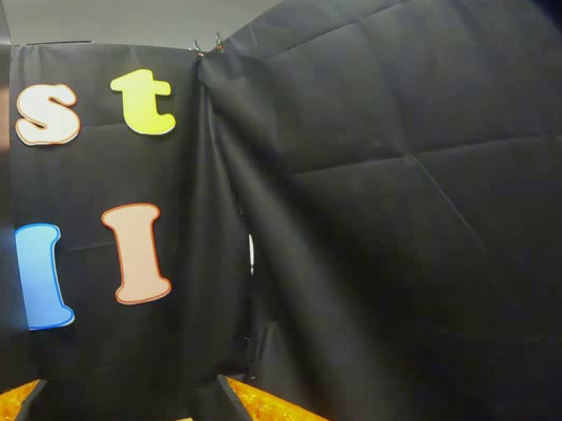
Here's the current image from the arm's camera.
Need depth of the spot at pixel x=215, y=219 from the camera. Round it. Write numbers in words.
One hundred centimetres.
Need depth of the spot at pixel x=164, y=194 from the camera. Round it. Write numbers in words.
Ninety-three centimetres.
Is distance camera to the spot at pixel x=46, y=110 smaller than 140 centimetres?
Yes.
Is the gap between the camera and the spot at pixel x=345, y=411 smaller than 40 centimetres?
No.
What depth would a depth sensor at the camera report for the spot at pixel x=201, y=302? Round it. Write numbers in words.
Ninety-four centimetres.
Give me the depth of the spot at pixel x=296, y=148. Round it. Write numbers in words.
Eighty-one centimetres.
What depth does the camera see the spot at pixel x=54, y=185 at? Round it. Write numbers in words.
Seventy-one centimetres.
